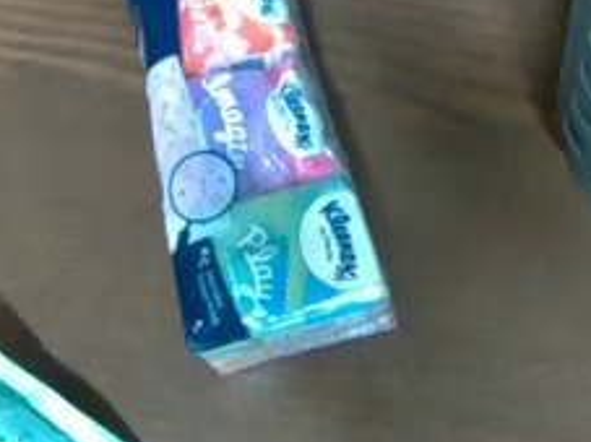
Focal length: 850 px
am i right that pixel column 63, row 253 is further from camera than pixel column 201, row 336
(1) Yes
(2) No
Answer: 1
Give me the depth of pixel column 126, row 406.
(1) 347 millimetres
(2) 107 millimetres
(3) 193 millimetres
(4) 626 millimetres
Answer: 1
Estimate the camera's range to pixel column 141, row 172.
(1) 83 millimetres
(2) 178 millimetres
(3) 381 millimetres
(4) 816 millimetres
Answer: 3
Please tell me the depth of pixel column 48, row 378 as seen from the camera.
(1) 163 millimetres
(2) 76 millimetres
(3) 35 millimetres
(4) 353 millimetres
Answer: 4
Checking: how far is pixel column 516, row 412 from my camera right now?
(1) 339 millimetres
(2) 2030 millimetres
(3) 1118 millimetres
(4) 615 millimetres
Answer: 1
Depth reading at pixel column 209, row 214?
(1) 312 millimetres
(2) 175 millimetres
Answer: 1
